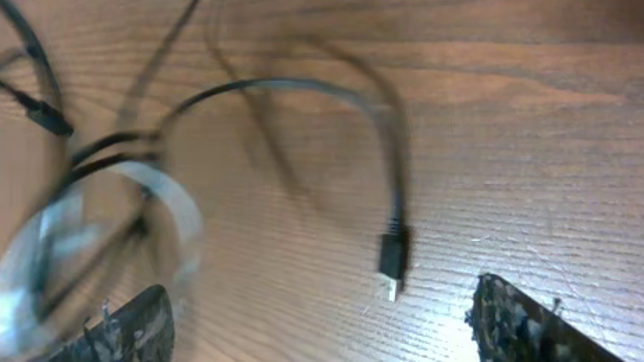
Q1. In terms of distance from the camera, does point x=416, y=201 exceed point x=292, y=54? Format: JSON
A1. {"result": false}

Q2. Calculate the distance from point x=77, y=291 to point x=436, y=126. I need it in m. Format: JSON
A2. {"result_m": 0.408}

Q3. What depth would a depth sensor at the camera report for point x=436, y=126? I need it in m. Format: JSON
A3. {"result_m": 0.228}

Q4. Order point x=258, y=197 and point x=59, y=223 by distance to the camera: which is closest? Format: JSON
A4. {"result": "point x=258, y=197"}

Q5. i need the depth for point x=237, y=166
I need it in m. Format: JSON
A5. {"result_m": 0.313}

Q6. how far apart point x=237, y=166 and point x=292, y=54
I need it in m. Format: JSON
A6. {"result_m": 0.086}

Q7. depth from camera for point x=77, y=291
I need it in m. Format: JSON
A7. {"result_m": 0.456}

